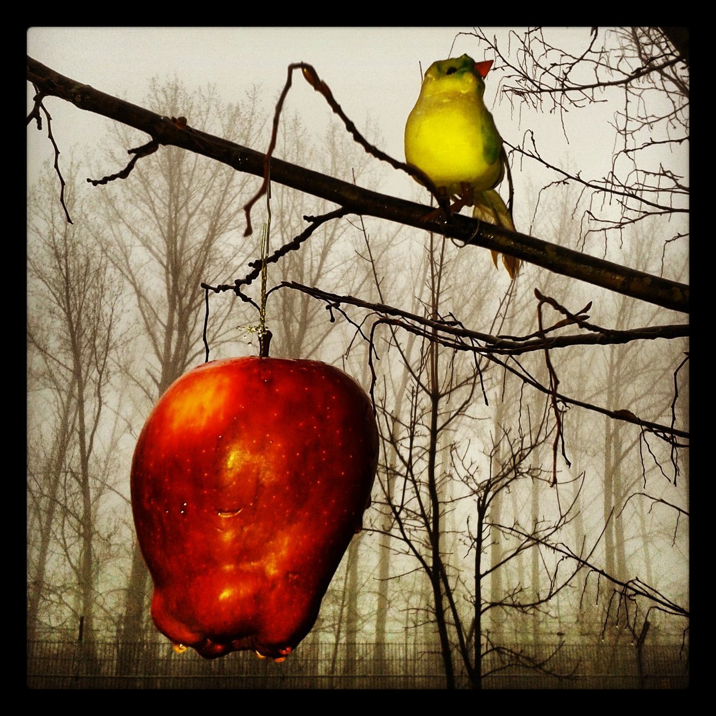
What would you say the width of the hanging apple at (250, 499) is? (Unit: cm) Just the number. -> 6.7
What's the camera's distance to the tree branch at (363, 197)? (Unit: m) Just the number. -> 0.344
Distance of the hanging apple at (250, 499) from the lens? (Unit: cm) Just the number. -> 31.2
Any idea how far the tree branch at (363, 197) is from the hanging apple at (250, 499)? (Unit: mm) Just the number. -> 100
